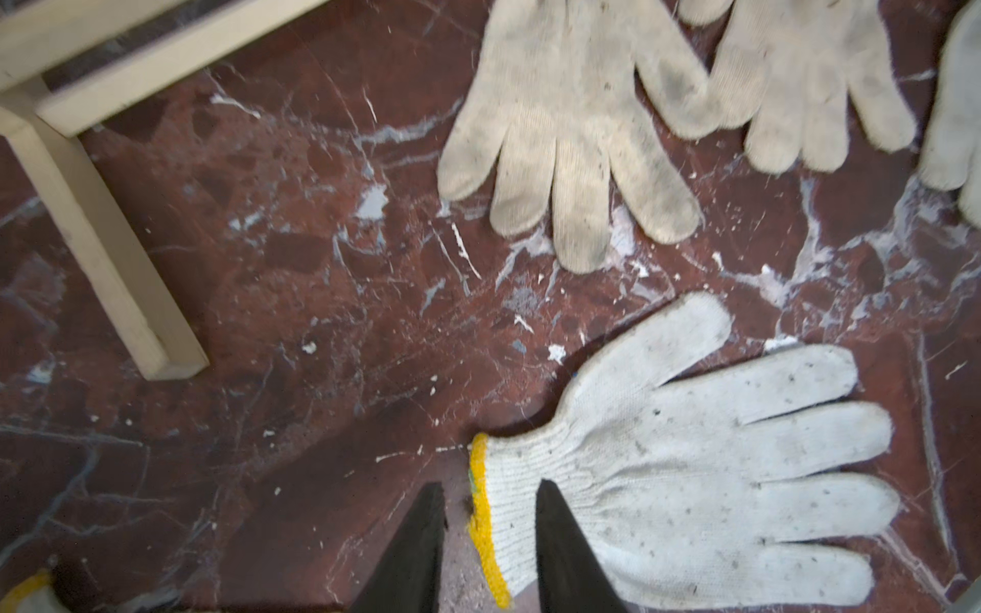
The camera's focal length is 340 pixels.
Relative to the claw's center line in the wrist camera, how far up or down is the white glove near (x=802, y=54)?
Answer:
Up: 12.2 cm
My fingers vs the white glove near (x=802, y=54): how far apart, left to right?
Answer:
Right: 19.6 cm
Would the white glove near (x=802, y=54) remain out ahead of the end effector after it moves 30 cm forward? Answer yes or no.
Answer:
No
